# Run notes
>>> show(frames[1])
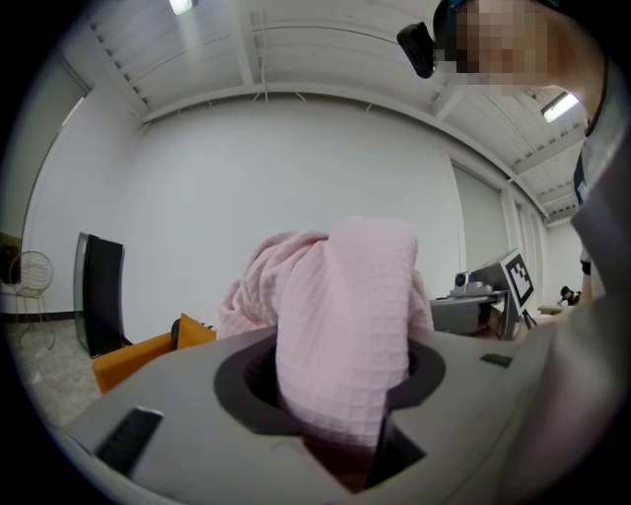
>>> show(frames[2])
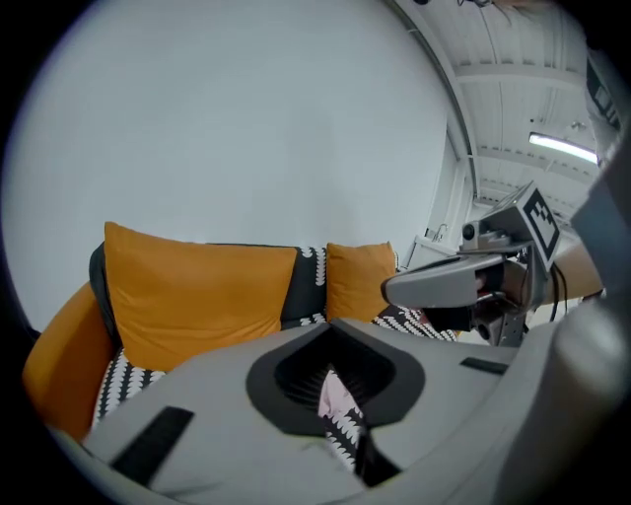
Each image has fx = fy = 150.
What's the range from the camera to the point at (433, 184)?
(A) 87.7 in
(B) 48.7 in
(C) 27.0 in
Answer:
(B) 48.7 in
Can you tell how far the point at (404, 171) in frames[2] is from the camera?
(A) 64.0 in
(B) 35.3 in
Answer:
(B) 35.3 in
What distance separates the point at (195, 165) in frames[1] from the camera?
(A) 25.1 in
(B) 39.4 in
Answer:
(B) 39.4 in
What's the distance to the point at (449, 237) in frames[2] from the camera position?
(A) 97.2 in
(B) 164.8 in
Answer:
(A) 97.2 in
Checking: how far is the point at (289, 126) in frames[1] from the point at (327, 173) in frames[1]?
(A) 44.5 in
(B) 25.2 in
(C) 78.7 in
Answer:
(B) 25.2 in
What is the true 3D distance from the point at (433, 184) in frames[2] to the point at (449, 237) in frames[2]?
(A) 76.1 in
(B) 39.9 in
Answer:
(A) 76.1 in
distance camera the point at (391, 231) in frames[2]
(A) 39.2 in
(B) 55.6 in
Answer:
(A) 39.2 in
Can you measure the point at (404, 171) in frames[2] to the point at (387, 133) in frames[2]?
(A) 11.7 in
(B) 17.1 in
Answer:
(A) 11.7 in
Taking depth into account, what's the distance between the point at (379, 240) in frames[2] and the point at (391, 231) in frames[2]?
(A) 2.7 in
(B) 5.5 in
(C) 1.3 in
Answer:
(B) 5.5 in
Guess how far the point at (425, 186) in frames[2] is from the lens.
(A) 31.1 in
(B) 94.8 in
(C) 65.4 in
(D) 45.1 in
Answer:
(D) 45.1 in
